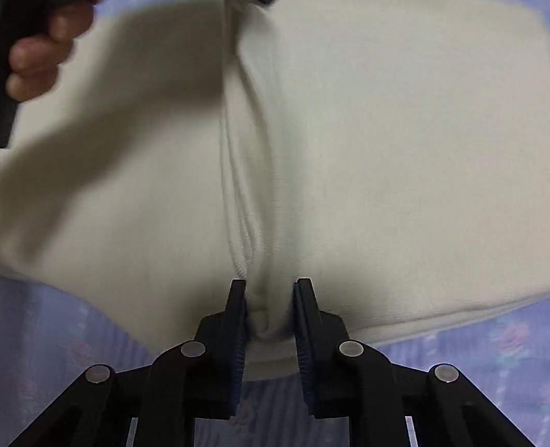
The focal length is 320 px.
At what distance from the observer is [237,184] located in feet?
0.50

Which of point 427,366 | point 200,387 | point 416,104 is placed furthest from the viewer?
point 416,104

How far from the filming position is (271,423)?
132 mm

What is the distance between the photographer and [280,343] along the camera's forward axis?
0.446 ft

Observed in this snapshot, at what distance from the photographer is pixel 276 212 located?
0.15 m

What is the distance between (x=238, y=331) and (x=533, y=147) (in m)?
0.22

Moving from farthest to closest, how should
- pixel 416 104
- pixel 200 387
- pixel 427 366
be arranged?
pixel 416 104 → pixel 427 366 → pixel 200 387

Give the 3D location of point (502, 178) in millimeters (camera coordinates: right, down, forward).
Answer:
(138, -24, 155)

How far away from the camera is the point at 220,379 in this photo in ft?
0.24

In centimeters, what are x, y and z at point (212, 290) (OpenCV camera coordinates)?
(-2.9, 3.2, 14.6)

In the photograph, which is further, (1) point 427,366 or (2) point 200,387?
(1) point 427,366

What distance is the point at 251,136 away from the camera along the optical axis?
162mm

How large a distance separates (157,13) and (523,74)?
12.00 inches

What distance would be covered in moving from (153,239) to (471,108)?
0.21 meters

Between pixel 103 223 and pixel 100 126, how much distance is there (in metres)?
0.07

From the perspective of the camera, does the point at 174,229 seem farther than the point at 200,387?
Yes

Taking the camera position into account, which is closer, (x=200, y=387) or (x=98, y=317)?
(x=200, y=387)

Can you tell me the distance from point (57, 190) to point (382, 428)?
0.21 metres

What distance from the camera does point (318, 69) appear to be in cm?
18.0

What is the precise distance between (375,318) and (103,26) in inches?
11.84

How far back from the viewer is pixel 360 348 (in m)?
0.08

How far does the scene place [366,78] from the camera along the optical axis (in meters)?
0.18

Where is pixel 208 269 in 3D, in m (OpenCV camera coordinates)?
(-0.032, 0.022, 0.149)
